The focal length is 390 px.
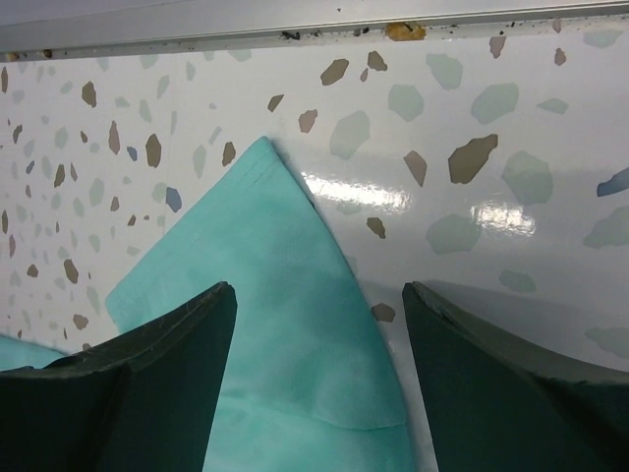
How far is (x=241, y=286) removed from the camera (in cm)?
19.8

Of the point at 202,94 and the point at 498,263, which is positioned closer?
the point at 498,263

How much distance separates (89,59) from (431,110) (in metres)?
0.233

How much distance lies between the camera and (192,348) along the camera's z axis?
9.8 cm

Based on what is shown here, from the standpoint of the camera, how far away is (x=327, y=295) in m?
0.172

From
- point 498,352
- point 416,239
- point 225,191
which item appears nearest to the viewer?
point 498,352

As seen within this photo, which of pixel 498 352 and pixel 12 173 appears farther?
pixel 12 173

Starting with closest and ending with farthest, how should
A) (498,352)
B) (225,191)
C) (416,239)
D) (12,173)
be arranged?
(498,352), (416,239), (225,191), (12,173)

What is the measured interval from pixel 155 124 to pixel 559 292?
217mm

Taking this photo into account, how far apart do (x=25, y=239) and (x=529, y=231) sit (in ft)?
1.216

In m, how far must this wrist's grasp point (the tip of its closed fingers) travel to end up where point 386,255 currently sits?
0.031

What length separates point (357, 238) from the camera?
0.163 m

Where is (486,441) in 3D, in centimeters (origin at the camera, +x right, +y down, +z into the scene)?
(3.2, 3.9, 7.5)

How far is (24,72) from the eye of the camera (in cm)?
29.7

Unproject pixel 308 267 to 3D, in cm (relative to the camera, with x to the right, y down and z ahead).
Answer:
(-0.6, 1.2, 17.6)

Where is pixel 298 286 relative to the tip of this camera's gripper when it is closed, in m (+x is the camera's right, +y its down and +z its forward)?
(-0.010, 0.003, 0.031)

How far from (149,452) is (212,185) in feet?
0.486

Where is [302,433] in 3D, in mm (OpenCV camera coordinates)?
(-10, 93, 186)

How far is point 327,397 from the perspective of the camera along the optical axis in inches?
6.98

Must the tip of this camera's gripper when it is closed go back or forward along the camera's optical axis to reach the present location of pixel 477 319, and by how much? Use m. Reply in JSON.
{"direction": "back", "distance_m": 0.048}

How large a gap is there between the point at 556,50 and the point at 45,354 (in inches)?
15.23

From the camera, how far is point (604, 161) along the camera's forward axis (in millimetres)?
118

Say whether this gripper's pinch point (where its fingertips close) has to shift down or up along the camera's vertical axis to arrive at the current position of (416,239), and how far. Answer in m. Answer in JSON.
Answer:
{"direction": "up", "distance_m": 0.019}

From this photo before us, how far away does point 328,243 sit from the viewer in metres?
0.169

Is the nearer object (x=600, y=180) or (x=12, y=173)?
(x=600, y=180)

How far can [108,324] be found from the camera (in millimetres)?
266

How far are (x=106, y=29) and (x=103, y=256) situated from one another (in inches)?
5.73
